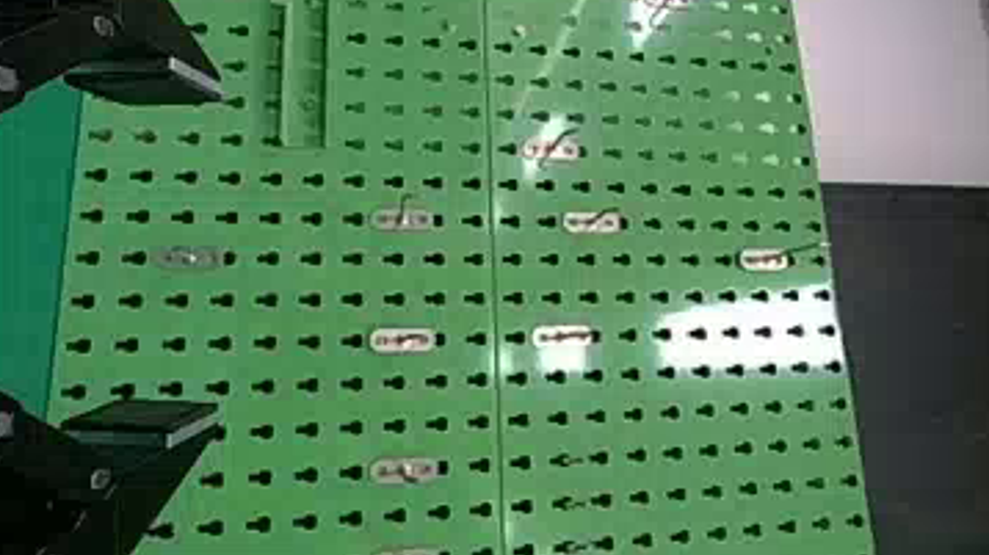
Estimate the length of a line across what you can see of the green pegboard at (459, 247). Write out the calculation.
True size ~ 109.1 cm
Endpoints: (70, 247), (821, 247)
Size in the image = 821 - 70 = 751 px
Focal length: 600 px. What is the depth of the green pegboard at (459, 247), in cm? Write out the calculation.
Depth = focal length * true size / size in the image = 600 * 109.1 / 751 = 87.2 cm
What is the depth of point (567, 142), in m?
0.909
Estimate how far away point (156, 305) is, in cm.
76.1
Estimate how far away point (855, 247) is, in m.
1.030
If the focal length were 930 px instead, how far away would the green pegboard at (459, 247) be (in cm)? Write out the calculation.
Depth = focal length * true size / size in the image = 930 * 109.1 / 751 = 135.1 cm
